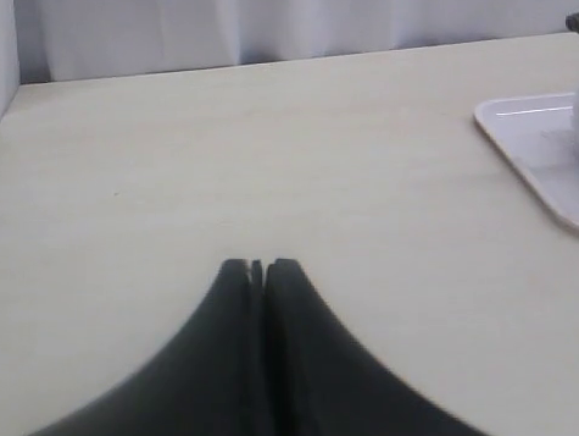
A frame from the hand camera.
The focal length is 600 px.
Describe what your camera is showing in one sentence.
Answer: Your dark gripper fingers reach over a mostly empty pale tabletop, with a whitish tray-like object partly visible at the right edge and a light, curtain-like backdrop behind.
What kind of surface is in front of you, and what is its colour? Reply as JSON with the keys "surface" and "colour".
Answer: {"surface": "tabletop", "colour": "pale beige"}
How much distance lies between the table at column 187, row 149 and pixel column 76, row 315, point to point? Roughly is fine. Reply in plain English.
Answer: 20 cm
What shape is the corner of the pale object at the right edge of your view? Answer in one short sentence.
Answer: Its visible corner is rounded.
